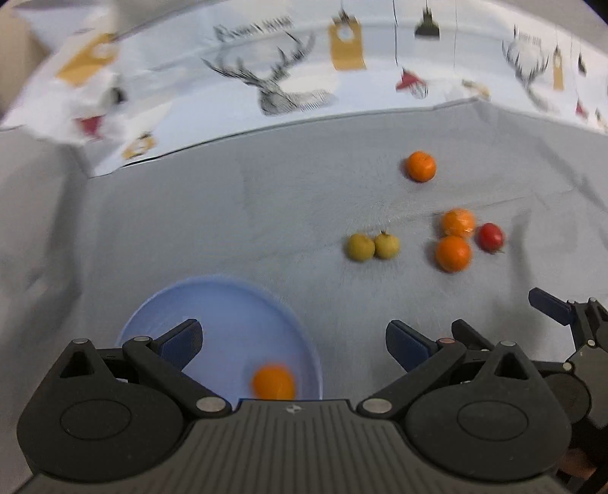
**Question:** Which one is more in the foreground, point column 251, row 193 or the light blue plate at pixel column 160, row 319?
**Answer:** light blue plate at pixel column 160, row 319

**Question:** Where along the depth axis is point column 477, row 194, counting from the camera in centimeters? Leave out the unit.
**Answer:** 30.1

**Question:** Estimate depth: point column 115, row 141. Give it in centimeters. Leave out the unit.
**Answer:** 38.8

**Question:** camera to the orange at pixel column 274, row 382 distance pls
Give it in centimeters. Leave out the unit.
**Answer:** 20.3

